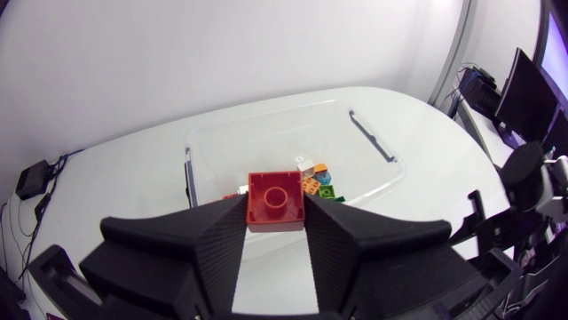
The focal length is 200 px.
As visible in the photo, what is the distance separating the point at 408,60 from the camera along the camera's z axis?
795 mm

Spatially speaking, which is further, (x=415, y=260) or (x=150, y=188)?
(x=150, y=188)

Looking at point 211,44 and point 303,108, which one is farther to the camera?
point 211,44

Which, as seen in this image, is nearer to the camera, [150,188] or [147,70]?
[150,188]

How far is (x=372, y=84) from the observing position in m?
0.83

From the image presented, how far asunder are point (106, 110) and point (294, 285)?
2.180 feet

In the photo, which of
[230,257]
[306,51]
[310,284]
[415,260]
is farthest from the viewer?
[306,51]

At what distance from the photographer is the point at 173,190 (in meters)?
0.40

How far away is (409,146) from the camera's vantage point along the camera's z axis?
0.53 metres

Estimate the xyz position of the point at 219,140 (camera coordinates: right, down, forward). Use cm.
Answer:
(-8.7, -0.6, 30.4)

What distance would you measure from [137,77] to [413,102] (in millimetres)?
1017

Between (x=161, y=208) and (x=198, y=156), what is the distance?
19.6cm

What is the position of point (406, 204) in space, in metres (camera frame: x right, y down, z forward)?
(0.307, 0.141, 0.388)

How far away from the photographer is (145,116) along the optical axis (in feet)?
1.73

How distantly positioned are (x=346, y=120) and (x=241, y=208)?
304 mm

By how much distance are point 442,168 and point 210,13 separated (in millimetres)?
792

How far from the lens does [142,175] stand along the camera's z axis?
1.383 ft

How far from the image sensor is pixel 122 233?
0.04 metres

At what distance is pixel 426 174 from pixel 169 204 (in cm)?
66.1

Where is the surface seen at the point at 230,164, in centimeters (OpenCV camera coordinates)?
(-7.8, 3.4, 34.1)

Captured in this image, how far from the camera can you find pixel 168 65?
1.501 feet

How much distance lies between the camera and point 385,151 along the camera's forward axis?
0.910 ft

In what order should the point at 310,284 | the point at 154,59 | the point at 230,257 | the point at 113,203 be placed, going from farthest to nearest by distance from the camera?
the point at 154,59 → the point at 113,203 → the point at 310,284 → the point at 230,257
